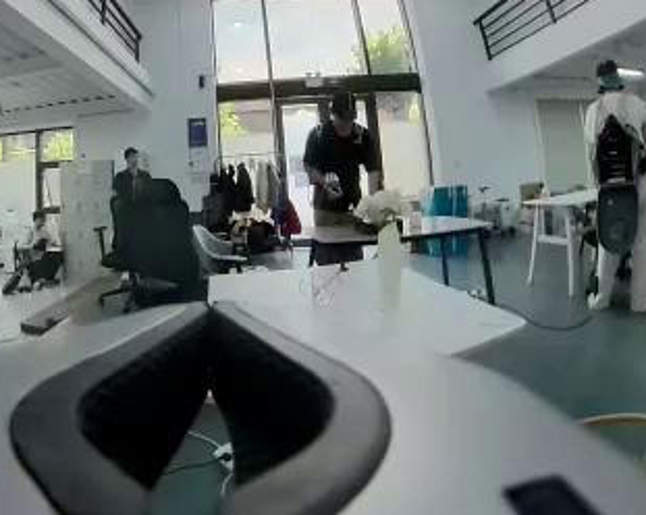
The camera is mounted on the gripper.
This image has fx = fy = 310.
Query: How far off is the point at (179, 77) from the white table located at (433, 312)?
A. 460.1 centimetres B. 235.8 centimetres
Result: A
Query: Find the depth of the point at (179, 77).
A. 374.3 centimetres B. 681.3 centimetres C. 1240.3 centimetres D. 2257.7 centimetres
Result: A
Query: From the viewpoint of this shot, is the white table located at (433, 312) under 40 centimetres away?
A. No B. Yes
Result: A
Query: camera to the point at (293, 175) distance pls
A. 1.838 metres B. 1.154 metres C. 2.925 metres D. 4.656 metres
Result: D
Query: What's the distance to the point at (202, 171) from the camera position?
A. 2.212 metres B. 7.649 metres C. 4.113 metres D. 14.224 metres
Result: C
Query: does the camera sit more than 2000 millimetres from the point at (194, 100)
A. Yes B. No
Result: A
